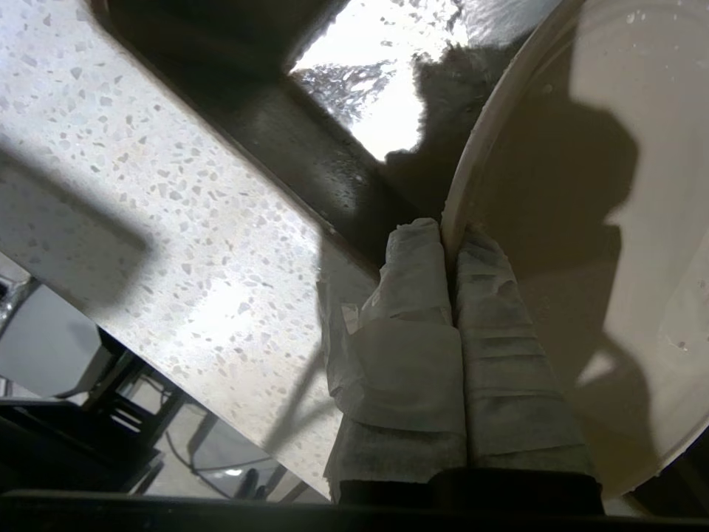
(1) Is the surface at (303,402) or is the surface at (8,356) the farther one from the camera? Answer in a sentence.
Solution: That would be the surface at (8,356).
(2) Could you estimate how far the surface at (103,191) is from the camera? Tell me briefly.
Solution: Maybe 0.192m.
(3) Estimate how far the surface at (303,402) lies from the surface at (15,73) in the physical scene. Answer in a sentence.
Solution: That's roughly 0.166m.
